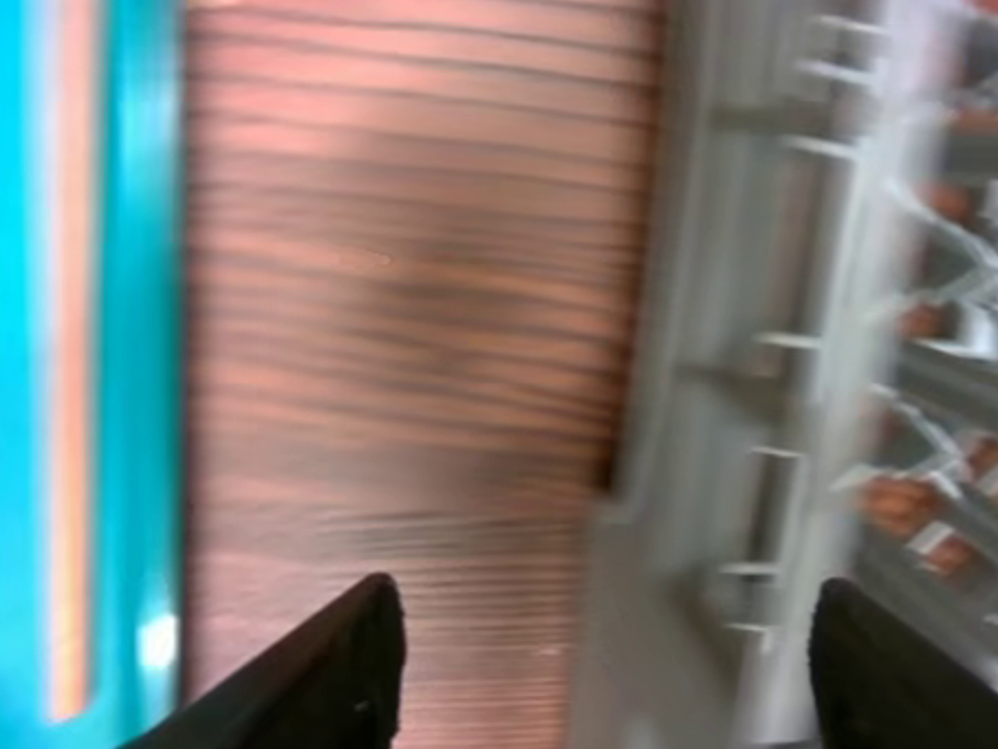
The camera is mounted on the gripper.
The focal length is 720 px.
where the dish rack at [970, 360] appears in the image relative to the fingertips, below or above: above
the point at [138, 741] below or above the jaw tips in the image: below
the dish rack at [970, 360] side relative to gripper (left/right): right
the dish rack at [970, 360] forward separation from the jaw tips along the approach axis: 11.8 centimetres
